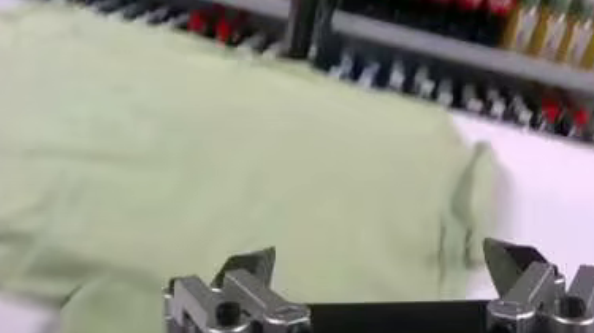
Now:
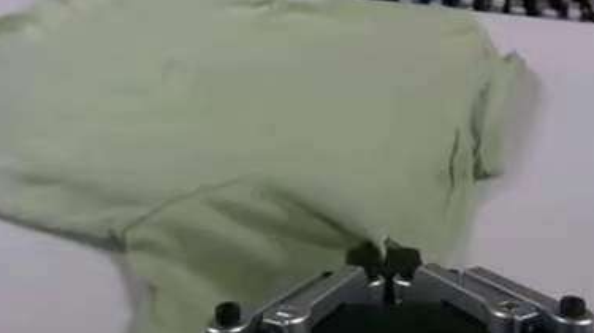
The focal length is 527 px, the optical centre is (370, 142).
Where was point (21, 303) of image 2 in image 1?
out of view
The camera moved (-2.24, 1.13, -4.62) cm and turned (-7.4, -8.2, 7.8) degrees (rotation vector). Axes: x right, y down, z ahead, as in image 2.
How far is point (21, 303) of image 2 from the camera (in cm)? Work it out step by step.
Same point in image 1: out of view, so can't triangulate
Depth by eye ≈ 27.0 cm
